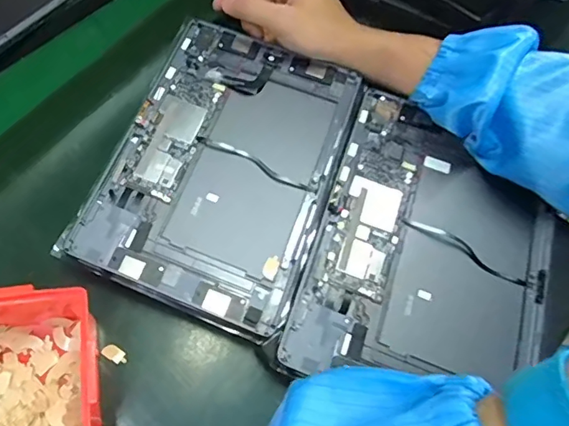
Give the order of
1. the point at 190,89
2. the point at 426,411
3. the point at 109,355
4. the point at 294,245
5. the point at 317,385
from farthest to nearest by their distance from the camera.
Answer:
the point at 190,89 > the point at 294,245 > the point at 109,355 > the point at 317,385 > the point at 426,411

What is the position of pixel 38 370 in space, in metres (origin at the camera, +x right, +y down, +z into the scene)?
(-0.177, 0.114, 0.312)

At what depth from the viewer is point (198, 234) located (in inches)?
14.36

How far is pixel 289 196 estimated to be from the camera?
39.4 centimetres

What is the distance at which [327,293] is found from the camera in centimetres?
36.2

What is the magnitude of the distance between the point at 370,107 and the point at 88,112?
25.3cm

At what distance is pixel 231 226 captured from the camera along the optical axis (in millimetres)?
375

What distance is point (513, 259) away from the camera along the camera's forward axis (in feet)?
1.335

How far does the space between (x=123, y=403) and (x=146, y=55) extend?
0.311 metres

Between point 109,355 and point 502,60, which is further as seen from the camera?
point 502,60

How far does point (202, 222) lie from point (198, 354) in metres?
0.100

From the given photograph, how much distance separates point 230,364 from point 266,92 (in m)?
0.237

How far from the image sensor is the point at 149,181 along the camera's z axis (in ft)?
1.218

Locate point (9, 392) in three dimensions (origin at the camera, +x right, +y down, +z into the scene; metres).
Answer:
(-0.191, 0.126, 0.298)

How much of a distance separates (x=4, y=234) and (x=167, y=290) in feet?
0.491

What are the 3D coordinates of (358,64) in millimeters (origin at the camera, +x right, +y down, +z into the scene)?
(58, -129, 441)

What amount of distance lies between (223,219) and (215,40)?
182 mm

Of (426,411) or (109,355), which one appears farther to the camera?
(109,355)

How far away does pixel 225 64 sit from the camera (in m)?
0.438

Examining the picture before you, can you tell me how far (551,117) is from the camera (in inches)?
15.16

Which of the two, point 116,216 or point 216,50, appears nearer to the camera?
point 116,216

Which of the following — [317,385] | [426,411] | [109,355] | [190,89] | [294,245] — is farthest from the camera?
[190,89]

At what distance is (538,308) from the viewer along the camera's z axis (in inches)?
15.26
